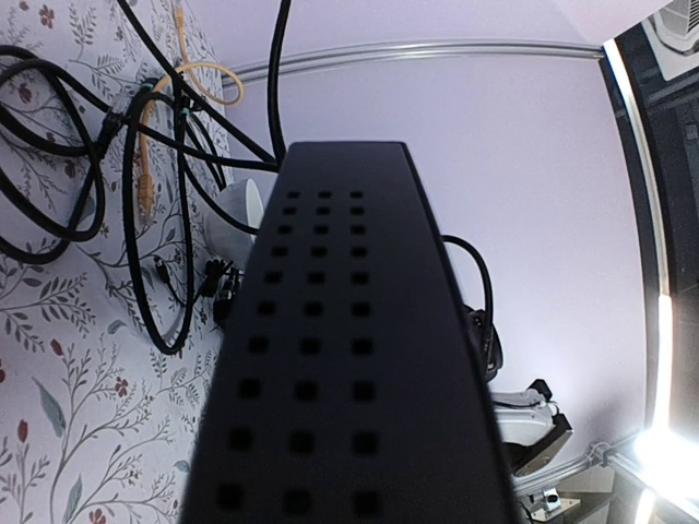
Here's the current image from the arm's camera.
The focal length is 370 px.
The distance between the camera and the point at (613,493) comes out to 597 millimetres.
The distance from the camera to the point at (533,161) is 732 millimetres.
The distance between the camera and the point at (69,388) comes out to 147 millimetres.
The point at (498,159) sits 727 millimetres from the camera.
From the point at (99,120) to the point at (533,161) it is 793 millimetres.
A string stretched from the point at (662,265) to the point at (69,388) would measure 2389 millimetres.
